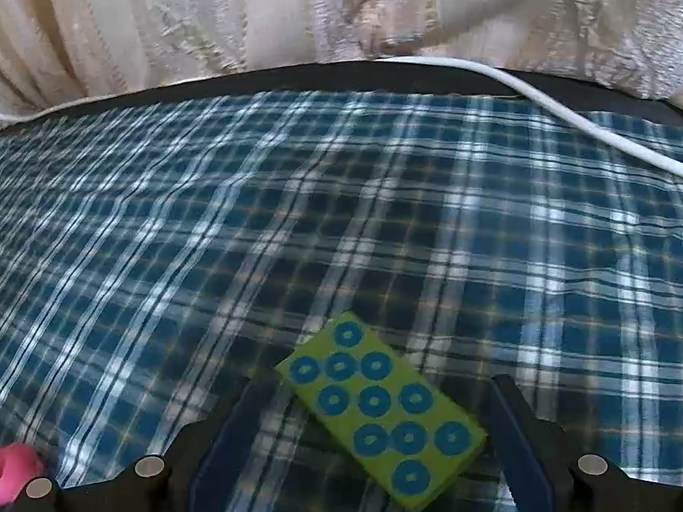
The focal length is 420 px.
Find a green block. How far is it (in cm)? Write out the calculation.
Position in the image: (382, 410)
Edges: (341, 447), (418, 370)
Span in the image = sqrt((418 - 341)^2 + (447 - 370)^2) = 109 px
Real span ≈ 3.1 cm
Depth = focal length * real span / span in the image = 420 * 3.1 / 109 = 11.9 cm
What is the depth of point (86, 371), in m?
0.143
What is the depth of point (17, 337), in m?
0.160
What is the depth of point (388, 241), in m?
0.169
